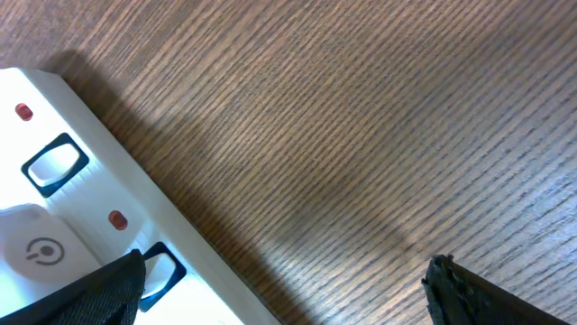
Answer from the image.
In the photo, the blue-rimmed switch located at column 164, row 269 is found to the left of the gripper.
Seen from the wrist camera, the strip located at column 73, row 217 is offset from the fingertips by 8 centimeters left.
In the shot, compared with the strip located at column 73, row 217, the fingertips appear lower.
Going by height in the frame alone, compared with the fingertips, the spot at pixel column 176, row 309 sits lower.
